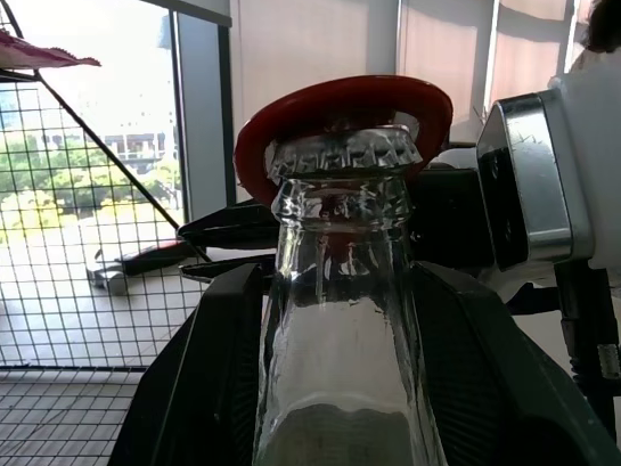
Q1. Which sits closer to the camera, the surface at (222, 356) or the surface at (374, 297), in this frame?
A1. surface at (222, 356)

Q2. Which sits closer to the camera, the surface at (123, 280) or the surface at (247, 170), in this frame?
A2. surface at (247, 170)

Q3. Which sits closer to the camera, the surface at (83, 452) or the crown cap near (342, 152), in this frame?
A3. crown cap near (342, 152)

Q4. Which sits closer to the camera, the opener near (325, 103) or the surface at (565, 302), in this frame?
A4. opener near (325, 103)

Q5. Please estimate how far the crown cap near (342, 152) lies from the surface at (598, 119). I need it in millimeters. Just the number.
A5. 64

